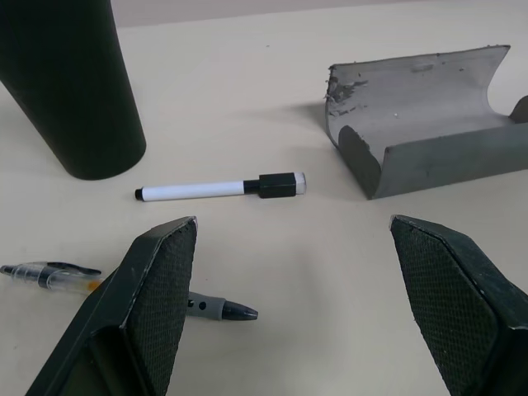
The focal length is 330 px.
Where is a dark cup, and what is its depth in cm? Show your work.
Position in the image: (63, 70)
Edge pixels: (15, 98), (125, 70)
Apparent size = √((125 - 15)² + (98 - 70)²) = 114 px
Physical size ≈ 6.6 cm
Depth = focal length · physical size / apparent size = 330 · 6.6 / 114 = 19.1 cm
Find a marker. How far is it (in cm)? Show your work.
Position in the image: (277, 185)
Edge pixels: (135, 196), (305, 183)
Apparent size = √((305 - 135)² + (196 - 183)²) = 170 px
Physical size ≈ 11.1 cm
Depth = focal length · physical size / apparent size = 330 · 11.1 / 170 = 21.5 cm
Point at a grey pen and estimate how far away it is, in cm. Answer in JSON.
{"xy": [215, 308], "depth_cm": 15.4}
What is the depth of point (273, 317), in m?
0.154
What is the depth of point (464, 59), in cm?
26.1
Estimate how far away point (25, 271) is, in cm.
17.2
